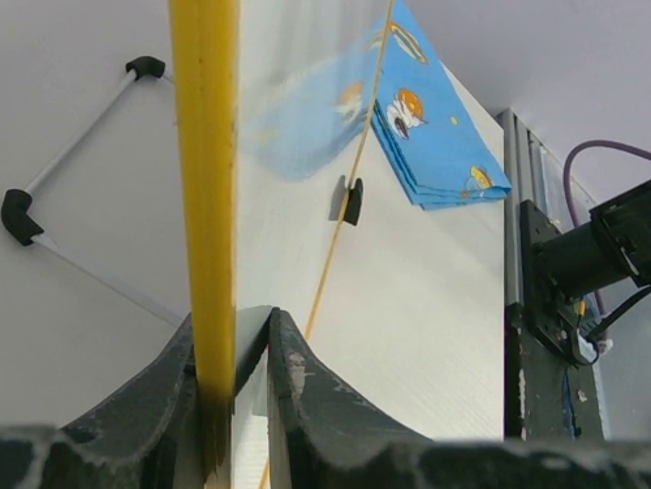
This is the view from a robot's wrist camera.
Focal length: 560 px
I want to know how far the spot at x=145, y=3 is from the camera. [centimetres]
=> About 36.0 centimetres from the camera.
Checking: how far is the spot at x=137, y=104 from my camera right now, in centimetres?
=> Around 31.1 centimetres.
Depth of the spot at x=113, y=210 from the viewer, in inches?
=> The spot at x=113, y=210 sits about 10.5 inches away.
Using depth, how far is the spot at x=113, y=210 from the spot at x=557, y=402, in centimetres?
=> Looks like 40.4 centimetres.
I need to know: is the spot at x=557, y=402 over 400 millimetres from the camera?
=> yep
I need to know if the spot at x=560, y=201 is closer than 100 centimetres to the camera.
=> yep
